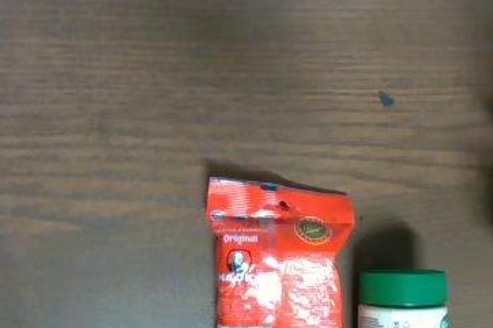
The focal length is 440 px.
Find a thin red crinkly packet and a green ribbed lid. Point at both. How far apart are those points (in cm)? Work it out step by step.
Thin red crinkly packet: at (282, 226), depth ≈ 32.8 cm
Green ribbed lid: at (391, 287), depth ≈ 31.8 cm
Gap in the image plane ≈ 9.0 cm
Depth gap = 32.8 - 31.8 = 1.0 cm
Straight-line distance = sqrt(gap in the image plane^2 + depth gap^2) = sqrt(9.0^2 + 1.0^2) = 9.1 cm
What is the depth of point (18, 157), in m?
0.311
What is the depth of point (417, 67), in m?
0.391
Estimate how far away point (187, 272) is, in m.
0.337
